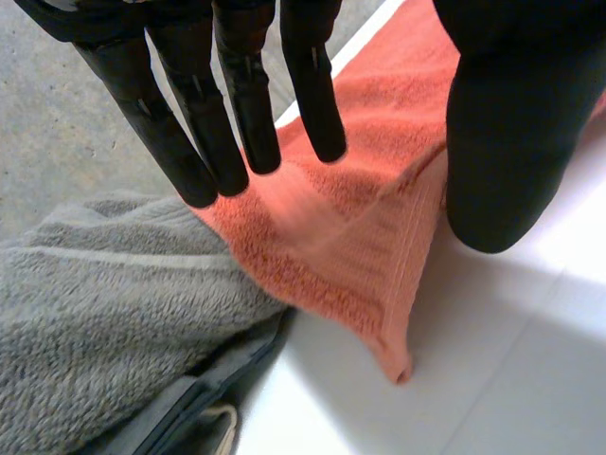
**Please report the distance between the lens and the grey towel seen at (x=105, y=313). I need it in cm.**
About 15.1 cm.

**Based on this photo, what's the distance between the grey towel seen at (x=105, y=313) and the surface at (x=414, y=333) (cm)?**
About 12.2 cm.

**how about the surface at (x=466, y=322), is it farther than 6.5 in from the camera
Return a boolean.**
False

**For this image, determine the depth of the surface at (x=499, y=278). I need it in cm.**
About 12.6 cm.

